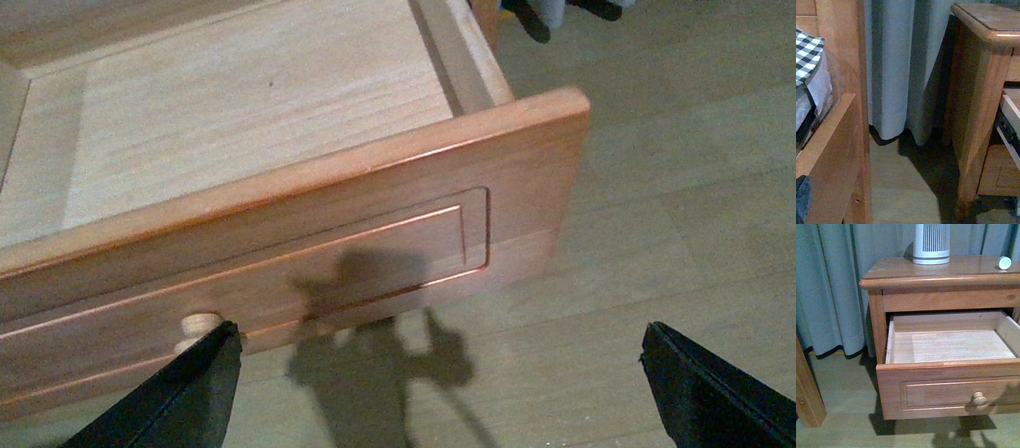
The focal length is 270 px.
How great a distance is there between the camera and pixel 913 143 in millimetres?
1013

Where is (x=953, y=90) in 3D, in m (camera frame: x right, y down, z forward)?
(0.137, -0.063, 0.810)

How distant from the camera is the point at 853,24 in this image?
0.384 metres

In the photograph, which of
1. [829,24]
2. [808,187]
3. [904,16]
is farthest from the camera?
[904,16]

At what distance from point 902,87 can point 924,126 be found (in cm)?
18.7

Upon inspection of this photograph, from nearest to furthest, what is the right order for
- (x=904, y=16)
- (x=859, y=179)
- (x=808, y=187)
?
1. (x=808, y=187)
2. (x=859, y=179)
3. (x=904, y=16)

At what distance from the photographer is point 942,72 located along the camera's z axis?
910 millimetres

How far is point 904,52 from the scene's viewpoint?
2.664ft

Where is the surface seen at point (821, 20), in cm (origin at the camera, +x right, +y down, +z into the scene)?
(-12.4, -13.0, 38.1)

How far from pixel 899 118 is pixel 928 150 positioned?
157 mm

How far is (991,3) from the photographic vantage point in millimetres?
796

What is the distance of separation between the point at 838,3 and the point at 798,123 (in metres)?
0.184

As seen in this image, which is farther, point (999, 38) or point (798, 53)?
point (999, 38)

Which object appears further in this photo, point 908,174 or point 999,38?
point 908,174

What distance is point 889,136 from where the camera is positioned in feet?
3.212

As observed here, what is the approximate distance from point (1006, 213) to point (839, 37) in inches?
24.86

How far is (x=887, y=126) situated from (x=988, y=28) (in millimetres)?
580

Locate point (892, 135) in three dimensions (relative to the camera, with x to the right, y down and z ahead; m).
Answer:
(-0.059, 0.088, 0.978)

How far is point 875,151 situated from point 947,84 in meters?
0.345

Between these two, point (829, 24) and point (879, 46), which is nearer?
point (829, 24)

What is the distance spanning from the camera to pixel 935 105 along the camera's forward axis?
0.962 m

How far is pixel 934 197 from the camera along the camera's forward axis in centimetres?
76.5

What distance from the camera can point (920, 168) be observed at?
2.864 feet
